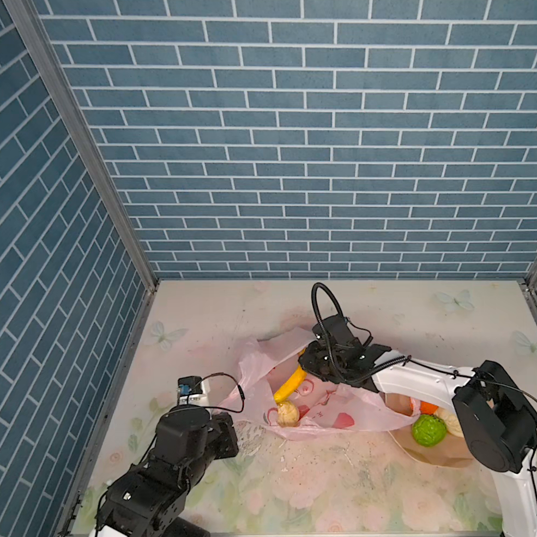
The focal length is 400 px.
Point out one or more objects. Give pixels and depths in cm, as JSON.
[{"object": "green fake fruit", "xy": [429, 430], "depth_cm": 86.1}]
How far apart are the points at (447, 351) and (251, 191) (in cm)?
66.4
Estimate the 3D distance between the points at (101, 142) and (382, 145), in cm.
65.6
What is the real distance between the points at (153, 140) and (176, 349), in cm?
51.8
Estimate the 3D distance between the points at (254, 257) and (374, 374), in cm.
67.1
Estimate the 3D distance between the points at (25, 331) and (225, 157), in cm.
56.2
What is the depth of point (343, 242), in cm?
116.2
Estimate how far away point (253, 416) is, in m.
0.813
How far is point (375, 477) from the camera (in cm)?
86.3
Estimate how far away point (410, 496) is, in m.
0.840
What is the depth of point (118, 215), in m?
1.056
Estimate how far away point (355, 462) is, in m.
0.886
